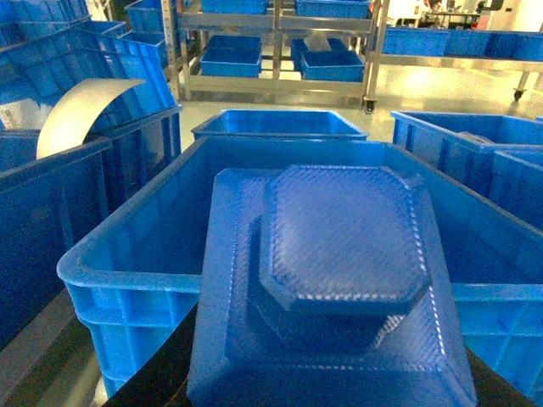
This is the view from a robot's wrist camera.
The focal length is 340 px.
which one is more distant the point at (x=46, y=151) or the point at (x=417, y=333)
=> As for the point at (x=46, y=151) and the point at (x=417, y=333), the farther away is the point at (x=46, y=151).
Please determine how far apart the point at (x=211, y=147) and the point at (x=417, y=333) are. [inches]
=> The point at (x=211, y=147) and the point at (x=417, y=333) sit about 21.1 in from each other.
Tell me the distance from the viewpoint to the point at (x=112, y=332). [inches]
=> Measured from the camera, the point at (x=112, y=332) is 7.7 in away.
